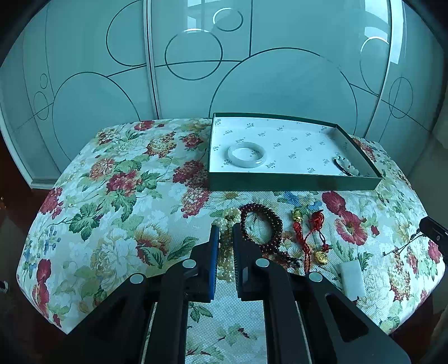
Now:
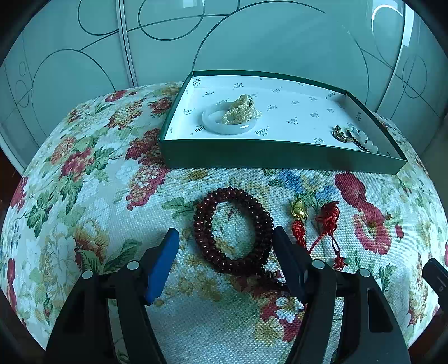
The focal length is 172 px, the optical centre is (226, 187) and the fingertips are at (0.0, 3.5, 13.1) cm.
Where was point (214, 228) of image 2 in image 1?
[246, 227]
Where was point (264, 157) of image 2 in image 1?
[274, 184]
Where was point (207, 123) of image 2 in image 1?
[233, 159]
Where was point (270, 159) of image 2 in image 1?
[277, 185]
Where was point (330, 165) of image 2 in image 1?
[319, 187]
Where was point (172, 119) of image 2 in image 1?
[210, 156]
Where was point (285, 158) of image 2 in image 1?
[288, 184]
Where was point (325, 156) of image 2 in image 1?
[315, 181]
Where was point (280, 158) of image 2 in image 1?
[285, 184]
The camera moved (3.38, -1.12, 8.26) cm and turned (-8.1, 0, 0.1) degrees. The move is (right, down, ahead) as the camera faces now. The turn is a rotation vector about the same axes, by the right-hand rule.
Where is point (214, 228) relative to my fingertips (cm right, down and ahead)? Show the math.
Match in image 1: (246, 227)
Lens distortion: small
Corrected for the turn = (246, 227) rotated by (8.1, 0, -0.1) degrees = (246, 202)
Disparity in x = 246 - 214 = 32 px
Pixels from centre = 246 - 226 = 20 px
Depth = (focal length · move right - pixels from centre · move ahead) / disparity = (172 · 3.38 - 20 · 8.26) / 32 = (581.36 - 165.2) / 32 = 416.16 / 32 = 13.0 cm
Right of the camera = (x - centre x) · depth / focal length = (214 - 226) · 13.0 / 172 = -0.9 cm
Down from the camera = (y - centre y) · depth / focal length = (228 - 187) · 13.0 / 172 = 3.1 cm
Offset = (right, down, depth) - fingertips = (-0.9, 3.1, 13.0) - (0.0, 3.5, 13.1) = (-0.9, -0.4, -0.1) cm
Would closing now pinch that exact spot? yes
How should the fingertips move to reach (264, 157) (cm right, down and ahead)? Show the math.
Match in image 1: (274, 184)
Lens distortion: small
Corrected for the turn = (274, 184) rotated by (8.1, 0, -0.1) degrees = (275, 159)
Disparity in x = 275 - 264 = 11 px
Pixels from centre = 275 - 226 = 49 px
Depth = (focal length · move right - pixels from centre · move ahead) / disparity = (172 · 3.38 - 49 · 8.26) / 11 = (581.36 - 404.74) / 11 = 176.62 / 11 = 16.1 cm
Right of the camera ≈ 3.7 cm
Down from the camera ≈ -2.9 cm
Offset = (right, down, depth) - fingertips = (3.7, -2.9, 16.1) - (0.0, 3.5, 13.1) = (3.7, -6.4, 3.0) cm
Would closing now pinch that exact spot? no
